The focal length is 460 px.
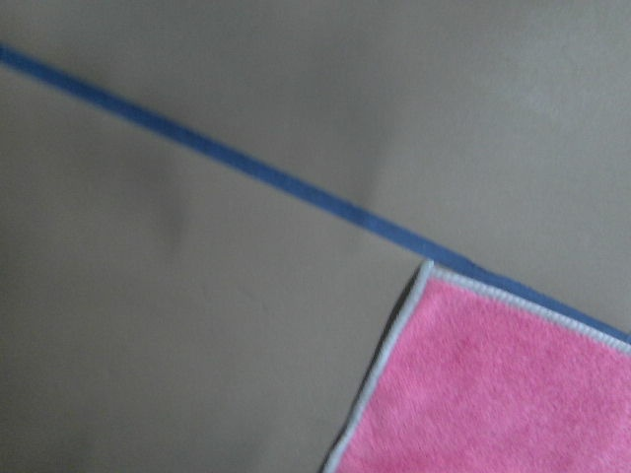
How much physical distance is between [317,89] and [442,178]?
3.24 inches

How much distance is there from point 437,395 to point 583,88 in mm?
187

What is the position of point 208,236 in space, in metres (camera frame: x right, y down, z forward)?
(-0.058, -0.001, 0.247)

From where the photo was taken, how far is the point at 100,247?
0.245 meters

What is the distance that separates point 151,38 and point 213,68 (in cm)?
3.5

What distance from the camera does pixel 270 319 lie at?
0.253 metres

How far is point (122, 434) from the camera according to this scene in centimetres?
25.5

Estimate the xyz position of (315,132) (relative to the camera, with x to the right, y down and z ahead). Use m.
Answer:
(0.000, -0.057, 0.244)

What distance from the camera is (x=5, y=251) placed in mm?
243

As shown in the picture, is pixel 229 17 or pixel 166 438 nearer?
pixel 229 17

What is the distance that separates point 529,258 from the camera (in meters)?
0.257

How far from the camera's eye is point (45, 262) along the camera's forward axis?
0.801ft

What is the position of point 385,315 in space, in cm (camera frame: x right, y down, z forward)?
(3.9, 4.3, 25.6)

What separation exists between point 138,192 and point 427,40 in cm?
17.3

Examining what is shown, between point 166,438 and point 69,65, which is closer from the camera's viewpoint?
point 69,65

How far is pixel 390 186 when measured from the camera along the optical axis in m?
0.249

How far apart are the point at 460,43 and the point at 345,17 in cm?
6.3

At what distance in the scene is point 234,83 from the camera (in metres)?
0.240

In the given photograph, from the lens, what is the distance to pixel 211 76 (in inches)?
9.40

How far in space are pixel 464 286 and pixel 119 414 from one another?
204mm
